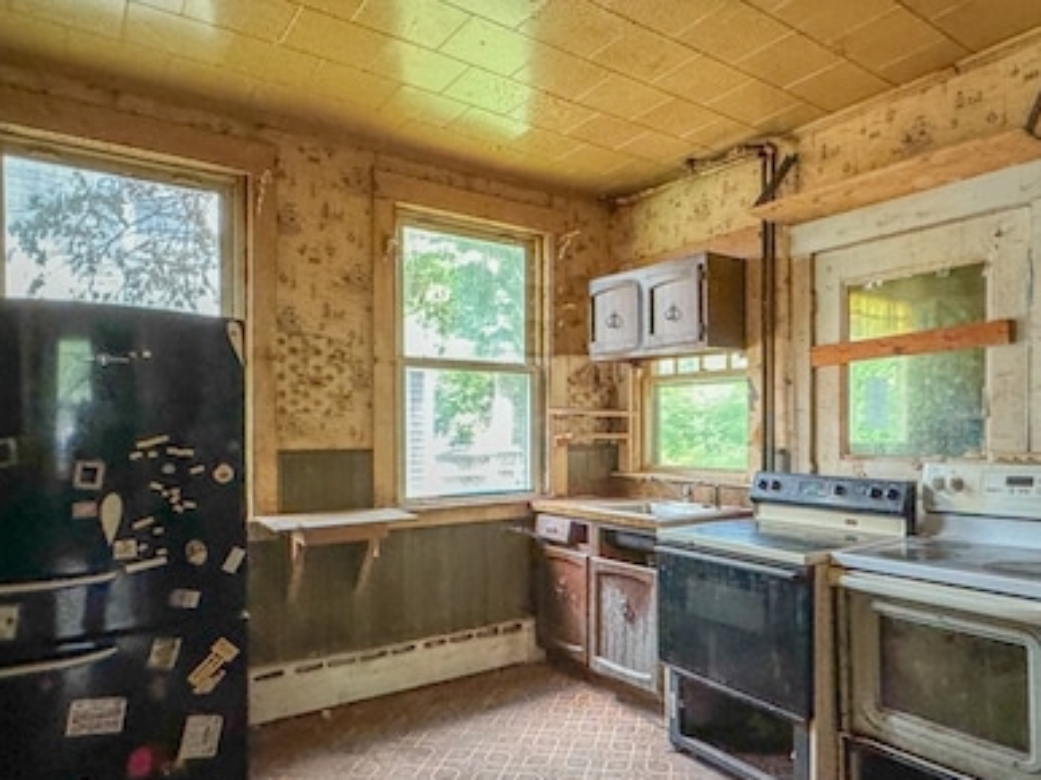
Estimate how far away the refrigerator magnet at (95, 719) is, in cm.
222.3
